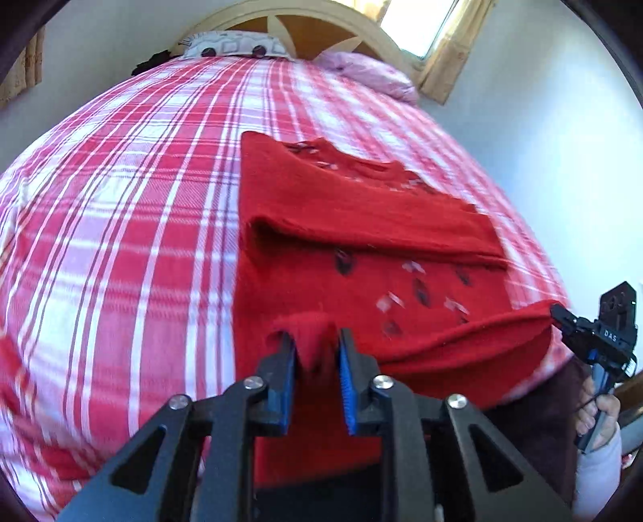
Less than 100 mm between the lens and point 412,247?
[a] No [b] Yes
a

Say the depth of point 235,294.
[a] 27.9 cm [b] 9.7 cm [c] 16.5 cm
c

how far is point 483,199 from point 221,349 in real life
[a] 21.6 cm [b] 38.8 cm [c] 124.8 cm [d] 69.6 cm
d

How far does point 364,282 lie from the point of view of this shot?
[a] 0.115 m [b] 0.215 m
b

